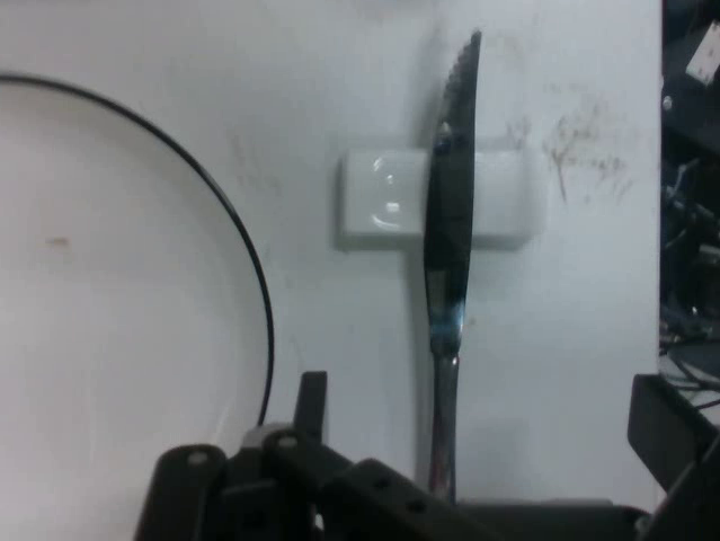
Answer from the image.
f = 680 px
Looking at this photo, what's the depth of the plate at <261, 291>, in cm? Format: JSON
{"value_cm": 24.2}
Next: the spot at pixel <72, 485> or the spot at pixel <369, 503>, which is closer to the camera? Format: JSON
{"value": "spot at pixel <369, 503>"}
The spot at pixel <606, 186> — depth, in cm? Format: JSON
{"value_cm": 24.8}
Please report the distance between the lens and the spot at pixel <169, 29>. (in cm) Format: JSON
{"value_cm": 23.9}
